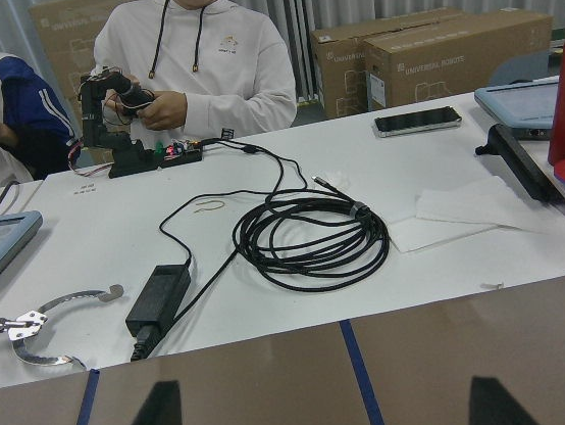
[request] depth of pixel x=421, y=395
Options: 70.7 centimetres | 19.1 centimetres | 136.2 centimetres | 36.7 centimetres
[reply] 36.7 centimetres
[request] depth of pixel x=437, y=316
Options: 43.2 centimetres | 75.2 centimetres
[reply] 43.2 centimetres
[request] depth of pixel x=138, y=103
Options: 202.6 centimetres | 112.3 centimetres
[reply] 112.3 centimetres
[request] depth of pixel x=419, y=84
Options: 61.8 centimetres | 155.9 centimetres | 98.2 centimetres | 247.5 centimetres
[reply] 247.5 centimetres
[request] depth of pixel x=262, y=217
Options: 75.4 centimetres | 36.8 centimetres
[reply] 75.4 centimetres
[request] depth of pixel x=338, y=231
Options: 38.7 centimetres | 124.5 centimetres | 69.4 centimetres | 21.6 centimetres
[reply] 69.4 centimetres
